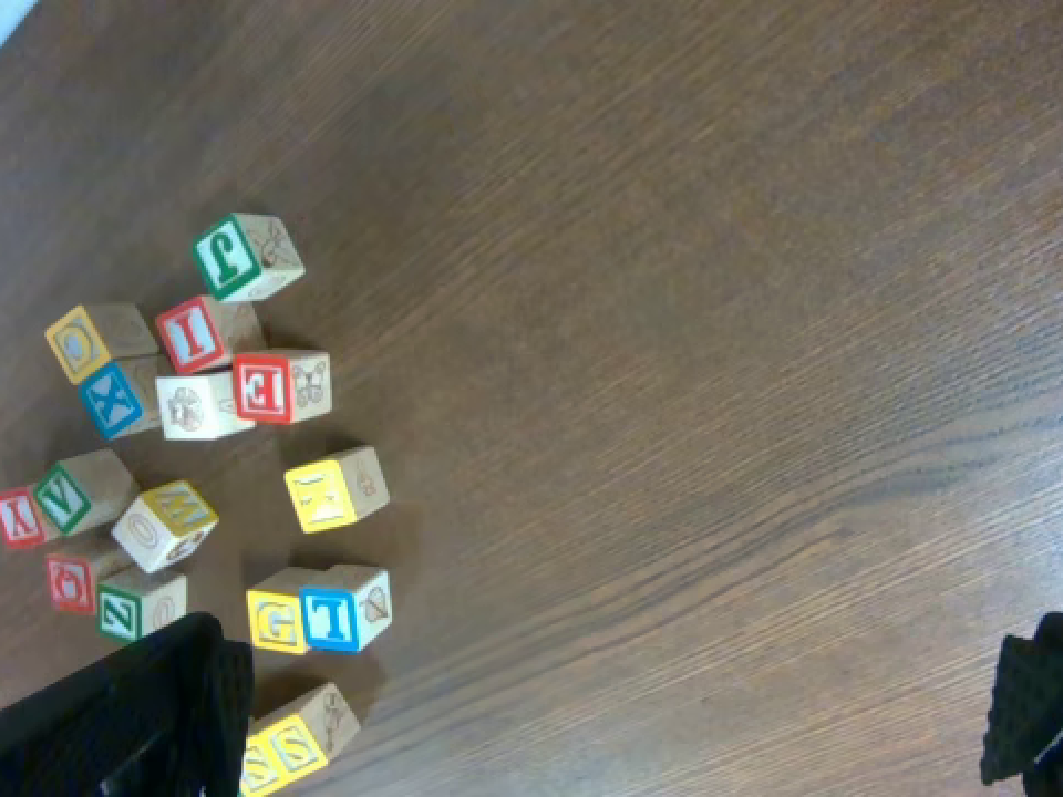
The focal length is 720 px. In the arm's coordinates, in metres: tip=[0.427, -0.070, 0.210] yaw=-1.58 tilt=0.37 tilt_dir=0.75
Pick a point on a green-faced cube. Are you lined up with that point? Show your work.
Green-faced cube: pixel (249, 262)
Spot straight below the gripper: (722, 402)
Gap right in the image ~ -0.205 m
Gap up in the image ~ 0.057 m
Image right, in the arm's axes = (cos(yaw), sin(yaw)) = (cos(-1.58), sin(-1.58)) = (-0.009, -1.000)
Image up, in the arm's axes = (-sin(yaw), cos(yaw)) = (1.000, -0.009)
Move = gap right * image right + gap up * image up = -0.205 * (-0.009, -1.000) + 0.057 * (1.000, -0.009) = (0.059, 0.204) m
New position = tip + move = (0.427, -0.070) + (0.059, 0.204) = (0.486, 0.134) m
Length of the move = sqrt(0.059**2 + 0.204**2) = 0.212 m
Lined up (within 0.02 m)? 0.212 >= 0.02, so no
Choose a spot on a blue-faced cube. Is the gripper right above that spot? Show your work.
Blue-faced cube: pixel (348, 609)
Spot straight below the gripper: (722, 402)
Gap right in the image ~ -0.164 m
Gap up in the image ~ -0.103 m
Image right, in the arm's axes = (cos(yaw), sin(yaw)) = (cos(-1.58), sin(-1.58)) = (-0.009, -1.000)
Image up, in the arm's axes = (-sin(yaw), cos(yaw)) = (1.000, -0.009)
Move = gap right * image right + gap up * image up = -0.164 * (-0.009, -1.000) + (-0.103) * (1.000, -0.009) = (-0.102, 0.165) m
New position = tip + move = (0.427, -0.070) + (-0.102, 0.165) = (0.325, 0.095) m
Length of the move = sqrt((-0.102)**2 + 0.165**2) = 0.194 m
Lined up (within 0.02 m)? 0.194 >= 0.02, so no
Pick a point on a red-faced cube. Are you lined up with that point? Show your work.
Red-faced cube: pixel (284, 375)
Spot straight below the gripper: (722, 402)
Gap right in the image ~ -0.190 m
Gap up in the image ~ 0.007 m
Image right, in the arm's axes = (cos(yaw), sin(yaw)) = (cos(-1.58), sin(-1.58)) = (-0.009, -1.000)
Image up, in the arm's axes = (-sin(yaw), cos(yaw)) = (1.000, -0.009)
Move = gap right * image right + gap up * image up = -0.190 * (-0.009, -1.000) + 0.007 * (1.000, -0.009) = (0.009, 0.190) m
New position = tip + move = (0.427, -0.070) + (0.009, 0.190) = (0.436, 0.120) m
Length of the move = sqrt(0.009**2 + 0.190**2) = 0.190 m
Lined up (within 0.02 m)? 0.190 >= 0.02, so no
